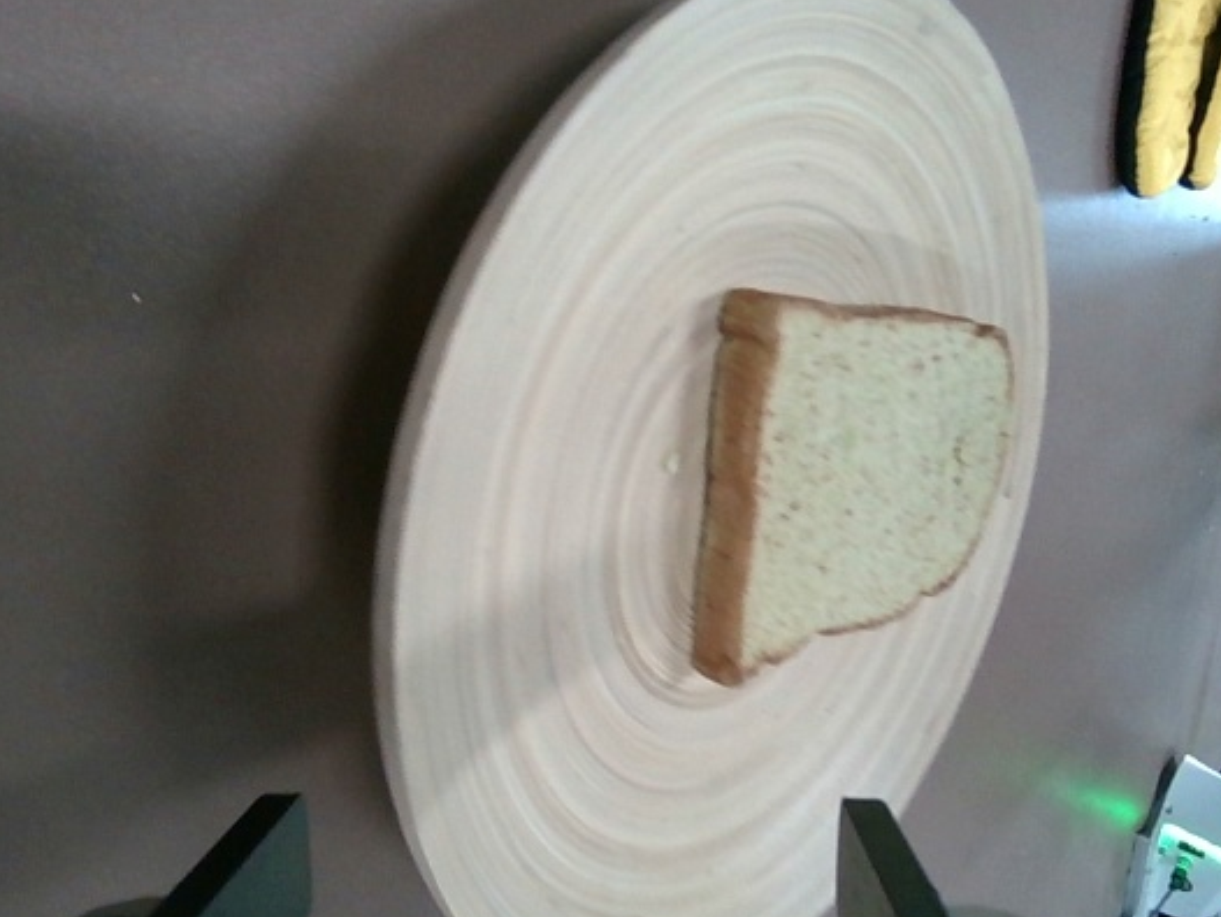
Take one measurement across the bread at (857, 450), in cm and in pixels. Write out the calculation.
True span ≈ 10.9 cm
Edges: (841, 633), (870, 307)
Apparent span = √((870 - 841)² + (633 - 307)²) = 327 px
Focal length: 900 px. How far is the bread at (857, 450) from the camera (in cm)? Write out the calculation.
Depth = focal length × true span / apparent span = 900 × 10.9 / 327 = 30.0 cm
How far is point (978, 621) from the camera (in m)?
0.38
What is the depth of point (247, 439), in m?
0.18
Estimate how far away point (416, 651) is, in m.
0.18
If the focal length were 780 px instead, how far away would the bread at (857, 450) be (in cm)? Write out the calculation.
Depth = focal length × true span / apparent span = 780 × 10.9 / 327 = 26.0 cm
